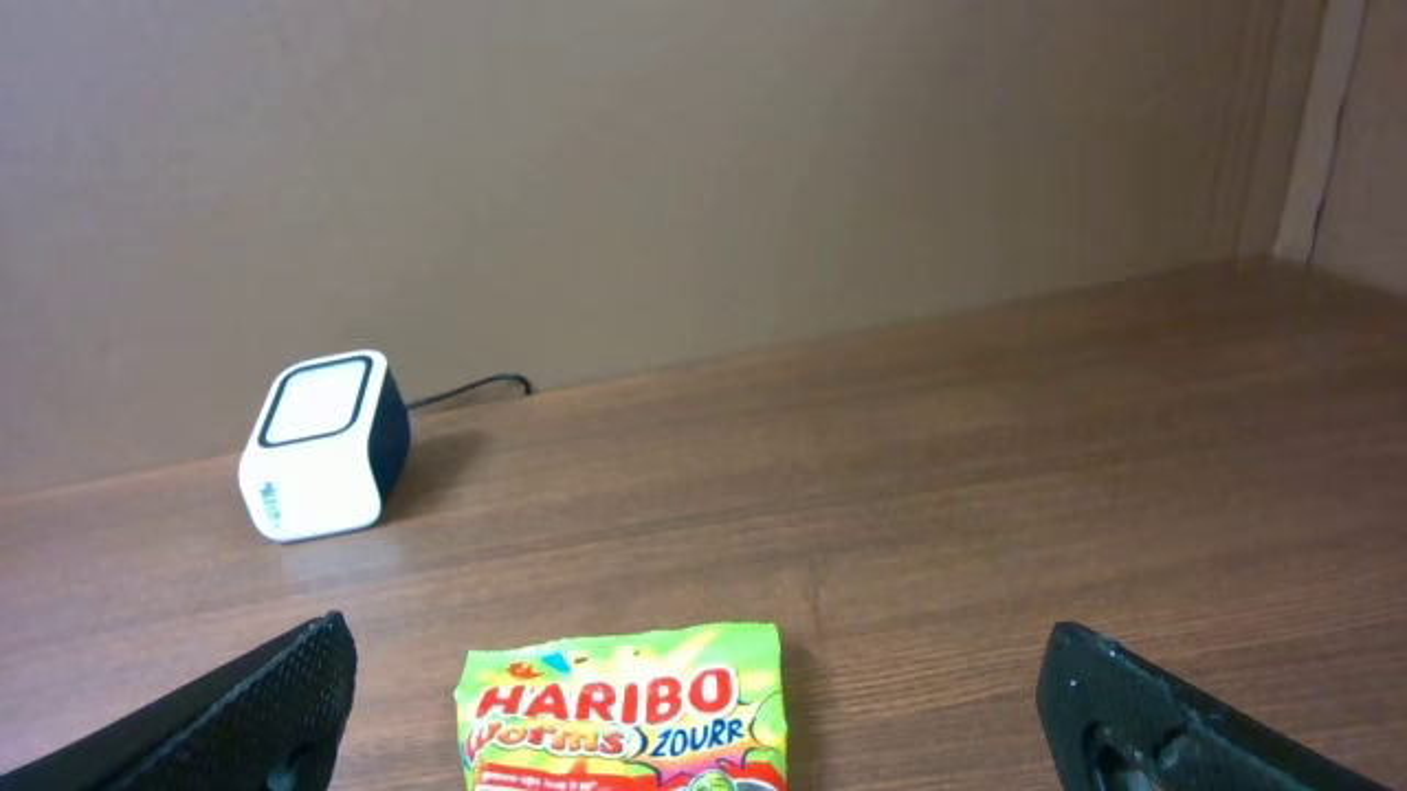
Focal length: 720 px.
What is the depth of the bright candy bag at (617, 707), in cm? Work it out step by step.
Real size ≈ 13.1 cm
Opposite edges: (458, 707), (783, 707)
Size in the image = 783 - 458 = 325 px
Depth = focal length × real size / size in the image = 720 × 13.1 / 325 = 29.0 cm
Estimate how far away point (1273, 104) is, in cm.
58.4
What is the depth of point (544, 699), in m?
0.290
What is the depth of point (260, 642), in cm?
40.1
